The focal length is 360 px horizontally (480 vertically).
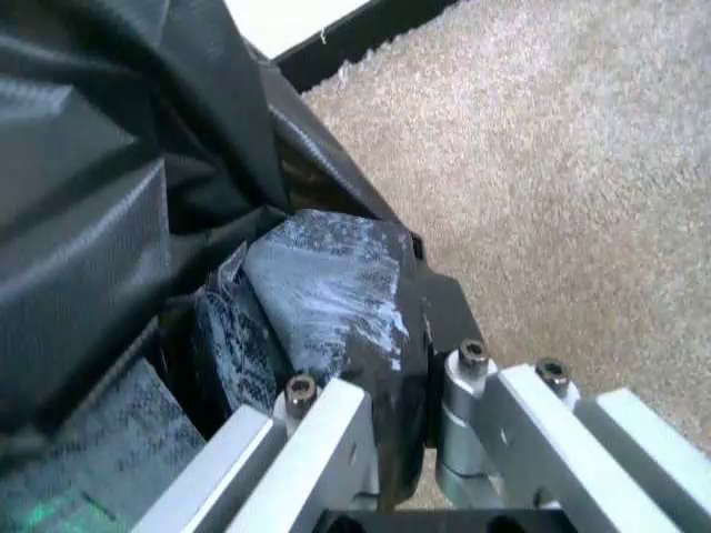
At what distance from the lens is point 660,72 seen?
0.338 meters

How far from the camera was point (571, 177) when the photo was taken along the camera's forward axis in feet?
1.114

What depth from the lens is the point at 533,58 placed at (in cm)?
39.1

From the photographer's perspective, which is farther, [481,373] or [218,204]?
[218,204]

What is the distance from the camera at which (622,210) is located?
31.5 cm

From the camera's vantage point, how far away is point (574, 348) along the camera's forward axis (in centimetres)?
29.8

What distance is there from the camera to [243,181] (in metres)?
0.130

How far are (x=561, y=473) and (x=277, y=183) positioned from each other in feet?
0.360

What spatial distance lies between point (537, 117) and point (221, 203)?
1.159 feet

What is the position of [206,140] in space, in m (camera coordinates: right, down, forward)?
(-0.050, -0.033, 0.123)

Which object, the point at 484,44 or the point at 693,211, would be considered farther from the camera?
the point at 484,44

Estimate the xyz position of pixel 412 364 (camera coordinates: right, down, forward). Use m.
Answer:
(0.016, 0.019, 0.097)

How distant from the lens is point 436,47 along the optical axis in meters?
0.442

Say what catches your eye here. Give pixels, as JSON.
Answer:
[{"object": "bag", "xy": [112, 179]}]

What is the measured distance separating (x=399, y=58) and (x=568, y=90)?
19.6cm

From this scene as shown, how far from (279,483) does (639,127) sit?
40.8 cm

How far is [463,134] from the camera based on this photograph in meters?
0.393

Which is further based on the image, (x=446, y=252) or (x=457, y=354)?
(x=446, y=252)
